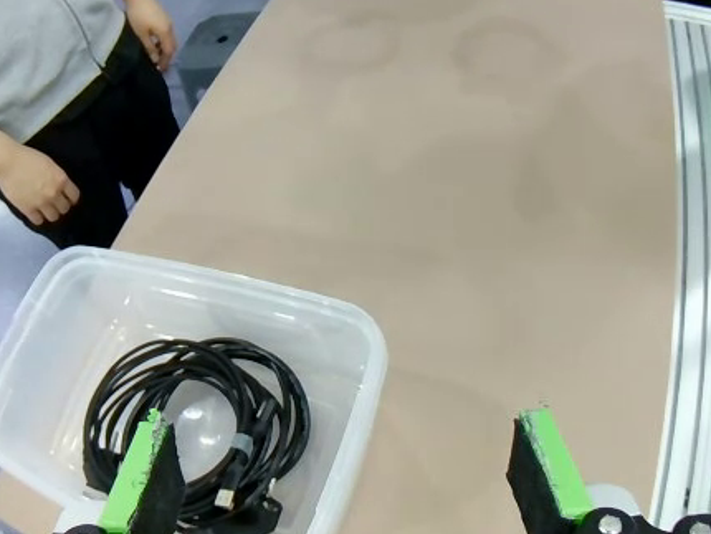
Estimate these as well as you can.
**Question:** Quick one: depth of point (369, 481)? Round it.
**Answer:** 47 cm

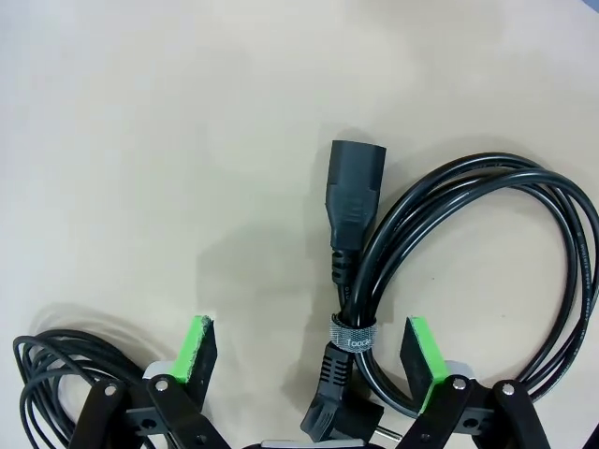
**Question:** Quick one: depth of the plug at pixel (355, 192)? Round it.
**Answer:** 13 cm

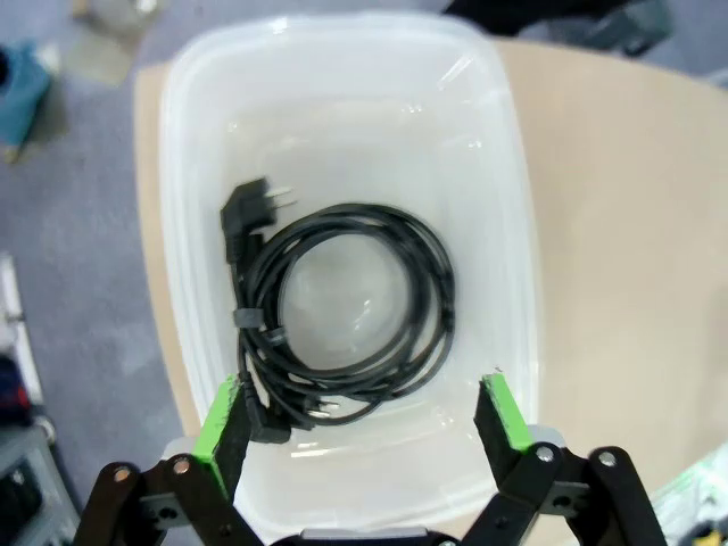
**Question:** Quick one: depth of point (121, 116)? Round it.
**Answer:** 108 cm

